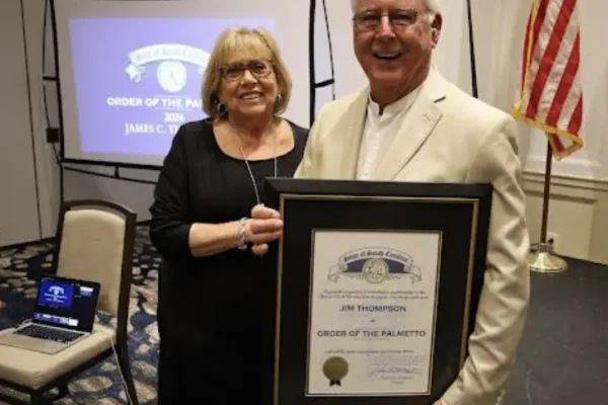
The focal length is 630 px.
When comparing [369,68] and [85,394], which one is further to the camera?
[85,394]

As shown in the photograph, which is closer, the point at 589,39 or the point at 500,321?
the point at 500,321

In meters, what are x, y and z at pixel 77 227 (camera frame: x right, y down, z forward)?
(-0.95, 0.10, 2.63)

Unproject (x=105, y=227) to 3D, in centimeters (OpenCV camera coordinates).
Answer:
(-81, 10, 256)

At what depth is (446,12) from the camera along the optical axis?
3.68 m

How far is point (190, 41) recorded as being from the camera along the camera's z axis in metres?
3.97

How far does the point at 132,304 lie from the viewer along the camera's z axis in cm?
371

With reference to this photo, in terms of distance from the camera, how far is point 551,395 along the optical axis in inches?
92.4

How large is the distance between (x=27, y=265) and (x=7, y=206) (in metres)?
0.63

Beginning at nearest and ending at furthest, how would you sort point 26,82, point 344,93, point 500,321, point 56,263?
point 500,321 < point 56,263 < point 344,93 < point 26,82

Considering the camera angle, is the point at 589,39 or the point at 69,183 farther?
the point at 69,183

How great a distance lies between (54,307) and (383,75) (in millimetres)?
1955

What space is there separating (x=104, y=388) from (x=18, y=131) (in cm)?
269

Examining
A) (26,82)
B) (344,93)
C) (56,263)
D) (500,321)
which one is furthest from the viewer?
(26,82)

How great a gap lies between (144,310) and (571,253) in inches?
111

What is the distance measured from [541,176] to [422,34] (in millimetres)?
3605

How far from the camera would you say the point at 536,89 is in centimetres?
367

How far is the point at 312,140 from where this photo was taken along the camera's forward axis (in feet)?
4.03

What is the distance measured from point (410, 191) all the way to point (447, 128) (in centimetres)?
13

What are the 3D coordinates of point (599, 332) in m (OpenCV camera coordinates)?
(1.38, 0.61, 2.93)

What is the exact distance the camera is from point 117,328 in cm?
253

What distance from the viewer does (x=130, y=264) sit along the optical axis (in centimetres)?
248

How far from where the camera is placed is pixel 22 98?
187 inches
